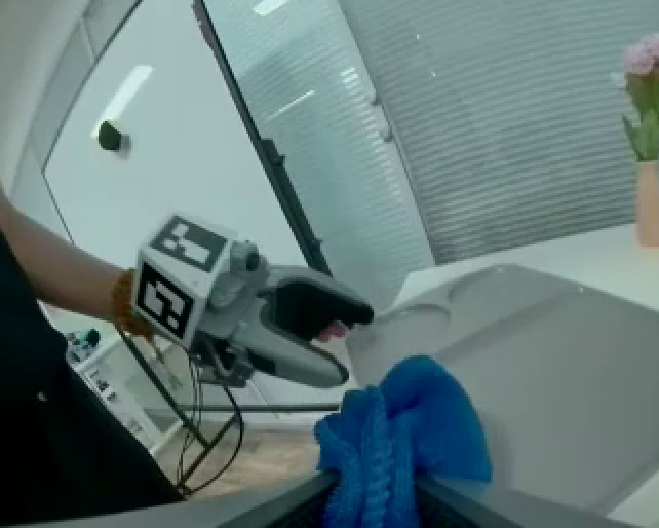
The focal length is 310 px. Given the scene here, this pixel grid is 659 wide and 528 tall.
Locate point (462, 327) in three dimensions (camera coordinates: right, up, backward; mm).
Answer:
(103, -48, -222)

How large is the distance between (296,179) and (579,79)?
0.869 metres

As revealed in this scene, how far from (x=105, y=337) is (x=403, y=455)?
2602 millimetres

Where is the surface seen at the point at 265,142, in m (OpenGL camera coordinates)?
(-0.145, 0.272, -0.699)

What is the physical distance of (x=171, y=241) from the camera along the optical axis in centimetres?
24.4

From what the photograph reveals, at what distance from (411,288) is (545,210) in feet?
1.657

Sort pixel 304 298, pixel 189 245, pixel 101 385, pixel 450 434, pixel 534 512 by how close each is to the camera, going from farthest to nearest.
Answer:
pixel 101 385
pixel 304 298
pixel 189 245
pixel 450 434
pixel 534 512

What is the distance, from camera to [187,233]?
0.260 m

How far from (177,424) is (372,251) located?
195.3cm

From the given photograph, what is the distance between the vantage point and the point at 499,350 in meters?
0.176

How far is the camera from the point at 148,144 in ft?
2.795

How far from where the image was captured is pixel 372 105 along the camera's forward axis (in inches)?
33.12

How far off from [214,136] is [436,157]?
57.7 cm

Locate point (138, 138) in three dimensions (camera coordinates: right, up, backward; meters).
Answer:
(-0.564, 0.378, -0.863)

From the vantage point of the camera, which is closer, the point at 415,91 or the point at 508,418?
the point at 508,418

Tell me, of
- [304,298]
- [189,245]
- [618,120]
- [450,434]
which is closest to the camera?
[450,434]

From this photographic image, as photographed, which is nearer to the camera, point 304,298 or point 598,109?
point 304,298

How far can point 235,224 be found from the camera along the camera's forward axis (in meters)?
0.818

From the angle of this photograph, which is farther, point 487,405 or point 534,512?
point 487,405

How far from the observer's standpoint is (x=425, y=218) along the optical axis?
2.981 ft

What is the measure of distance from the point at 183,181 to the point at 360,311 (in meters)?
0.747

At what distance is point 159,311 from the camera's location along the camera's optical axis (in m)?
0.244

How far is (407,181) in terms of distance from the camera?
2.884ft
